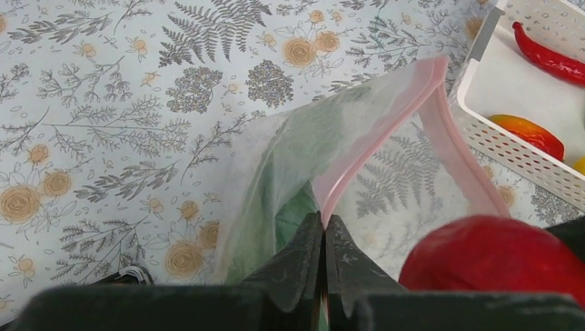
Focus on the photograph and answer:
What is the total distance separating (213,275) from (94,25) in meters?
0.33

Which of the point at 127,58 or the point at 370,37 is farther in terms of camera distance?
the point at 370,37

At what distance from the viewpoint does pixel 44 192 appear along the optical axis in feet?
1.46

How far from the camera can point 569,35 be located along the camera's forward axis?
492 mm

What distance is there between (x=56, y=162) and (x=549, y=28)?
63.6 cm

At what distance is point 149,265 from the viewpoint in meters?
0.44

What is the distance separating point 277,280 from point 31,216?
44.9cm

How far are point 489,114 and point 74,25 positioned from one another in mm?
533

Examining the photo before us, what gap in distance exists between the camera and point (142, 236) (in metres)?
0.44

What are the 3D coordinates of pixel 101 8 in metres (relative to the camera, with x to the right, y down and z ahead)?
(-0.230, -0.190, 0.496)

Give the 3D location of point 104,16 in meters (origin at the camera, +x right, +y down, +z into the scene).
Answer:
(-0.226, -0.179, 0.494)

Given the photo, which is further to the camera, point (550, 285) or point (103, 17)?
point (103, 17)

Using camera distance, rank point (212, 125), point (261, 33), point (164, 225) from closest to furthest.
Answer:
point (164, 225), point (212, 125), point (261, 33)

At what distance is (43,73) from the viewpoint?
0.47m

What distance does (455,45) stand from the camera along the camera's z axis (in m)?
0.53

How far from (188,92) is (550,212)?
493 mm

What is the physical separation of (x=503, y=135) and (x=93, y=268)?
47.9 centimetres

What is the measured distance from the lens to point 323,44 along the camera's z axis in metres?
0.51

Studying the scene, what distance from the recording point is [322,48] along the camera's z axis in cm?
51.1

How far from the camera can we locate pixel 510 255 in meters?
0.12

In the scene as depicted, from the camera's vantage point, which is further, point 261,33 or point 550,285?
point 261,33

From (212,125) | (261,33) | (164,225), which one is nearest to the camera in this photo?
(164,225)

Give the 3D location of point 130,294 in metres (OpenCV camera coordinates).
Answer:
(-0.014, 0.011, 0.035)
